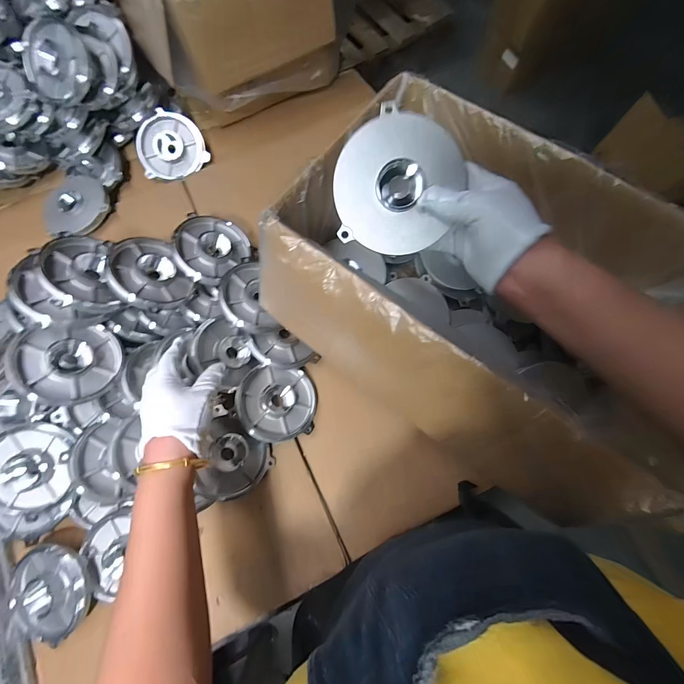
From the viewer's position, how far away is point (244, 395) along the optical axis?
460 millimetres

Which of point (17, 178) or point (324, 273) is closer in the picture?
point (324, 273)

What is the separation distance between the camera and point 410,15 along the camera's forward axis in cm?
192.3

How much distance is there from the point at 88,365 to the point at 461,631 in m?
0.48

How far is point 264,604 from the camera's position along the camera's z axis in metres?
0.43

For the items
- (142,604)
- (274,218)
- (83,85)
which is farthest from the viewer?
(83,85)

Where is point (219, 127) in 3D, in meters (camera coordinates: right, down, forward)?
(-0.248, -0.435, 0.663)

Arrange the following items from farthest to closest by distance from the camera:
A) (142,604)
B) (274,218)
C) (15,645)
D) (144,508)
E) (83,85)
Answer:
(83,85)
(15,645)
(274,218)
(144,508)
(142,604)

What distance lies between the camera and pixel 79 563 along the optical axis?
41.5 centimetres

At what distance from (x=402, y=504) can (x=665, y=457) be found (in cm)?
28.9

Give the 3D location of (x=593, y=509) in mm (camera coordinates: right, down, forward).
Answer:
(231, 154, 300)

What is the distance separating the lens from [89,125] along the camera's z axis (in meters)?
0.58

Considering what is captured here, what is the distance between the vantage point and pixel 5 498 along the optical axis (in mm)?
412

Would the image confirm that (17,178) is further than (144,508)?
Yes

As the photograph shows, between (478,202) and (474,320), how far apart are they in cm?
24.7

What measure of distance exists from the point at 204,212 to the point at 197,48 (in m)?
0.24

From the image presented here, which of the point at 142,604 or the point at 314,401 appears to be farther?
the point at 314,401

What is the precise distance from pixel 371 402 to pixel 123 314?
386 mm

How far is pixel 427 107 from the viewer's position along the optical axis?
39.6 centimetres

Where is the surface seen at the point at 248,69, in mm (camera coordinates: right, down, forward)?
(-160, -464, 558)

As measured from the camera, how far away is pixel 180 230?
18.80 inches

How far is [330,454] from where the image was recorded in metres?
0.48

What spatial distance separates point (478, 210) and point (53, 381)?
50.3 cm
